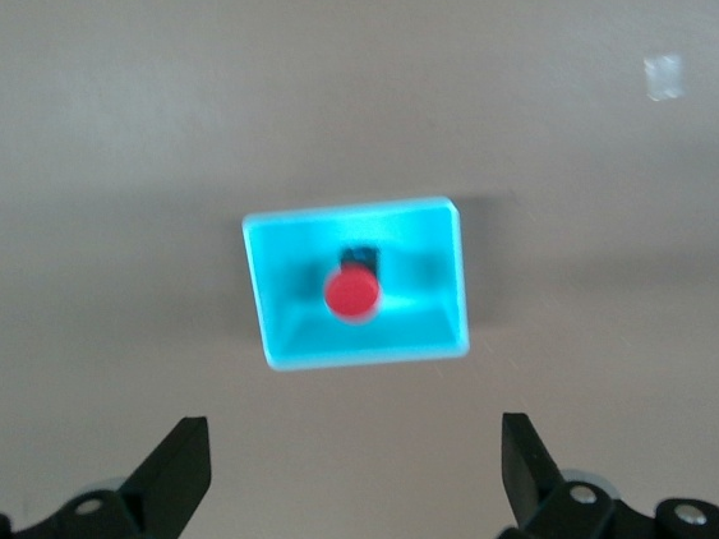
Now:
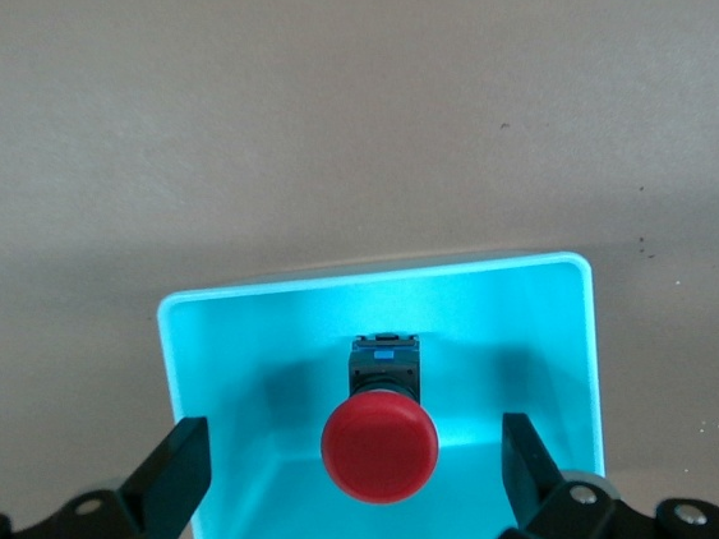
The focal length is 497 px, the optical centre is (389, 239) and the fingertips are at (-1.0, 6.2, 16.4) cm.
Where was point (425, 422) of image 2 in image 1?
[373, 282]
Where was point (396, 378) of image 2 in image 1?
[362, 264]
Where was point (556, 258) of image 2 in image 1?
[442, 205]
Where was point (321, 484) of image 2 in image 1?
[324, 324]
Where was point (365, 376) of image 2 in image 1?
[347, 262]
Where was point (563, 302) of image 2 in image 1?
[447, 229]
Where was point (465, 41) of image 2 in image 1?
[408, 70]
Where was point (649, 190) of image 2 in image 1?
[516, 164]
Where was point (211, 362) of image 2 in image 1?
[267, 258]
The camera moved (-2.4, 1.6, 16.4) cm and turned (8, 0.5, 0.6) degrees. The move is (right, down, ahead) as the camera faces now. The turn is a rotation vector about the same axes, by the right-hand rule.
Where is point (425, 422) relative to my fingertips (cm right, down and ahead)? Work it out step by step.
In image 1: (373, 282)
Lens distortion: small
With the camera's turn undone = (373, 282) rotated by (-8, -0.5, -0.6) degrees = (369, 353)
Disparity in y = 353 - 422 = -69 px
Pixels from centre = 353 - 239 = 114 px
Depth = (focal length * move down - pixels from centre * move ahead) / disparity = (497 * 1.6 - 114 * 16.4) / (-69) = (795.2 - 1869.6) / (-69) = -1074.4 / (-69) = 15.6 cm
Right of the camera = (x - centre x) * depth / focal length = (425 - 389) * 15.6 / 497 = 1.1 cm
Down from the camera = (y - centre y) * depth / focal length = (422 - 239) * 15.6 / 497 = 5.7 cm
Offset = (right, down, depth) - fingertips = (1.1, 5.7, 15.6) - (-1.0, 6.2, 16.4) = (2.1, -0.5, -0.8) cm
Between the fingers? maybe
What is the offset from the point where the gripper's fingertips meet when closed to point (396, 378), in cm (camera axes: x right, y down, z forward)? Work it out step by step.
In image 1: (362, 264)
Lens distortion: small
With the camera's turn undone = (362, 264) rotated by (-8, -0.5, -0.6) degrees = (358, 335)
Disparity in y = 335 - 378 = -43 px
Pixels from centre = 335 - 239 = 96 px
Depth = (focal length * move down - pixels from centre * move ahead) / disparity = (497 * 1.6 - 96 * 16.4) / (-43) = (795.2 - 1574.4) / (-43) = -779.2 / (-43) = 18.1 cm
Right of the camera = (x - centre x) * depth / focal length = (396 - 389) * 18.1 / 497 = 0.3 cm
Down from the camera = (y - centre y) * depth / focal length = (378 - 239) * 18.1 / 497 = 5.1 cm
Offset = (right, down, depth) - fingertips = (0.3, 5.1, 18.1) - (-1.0, 6.2, 16.4) = (1.3, -1.1, 1.7) cm
Between the fingers? no
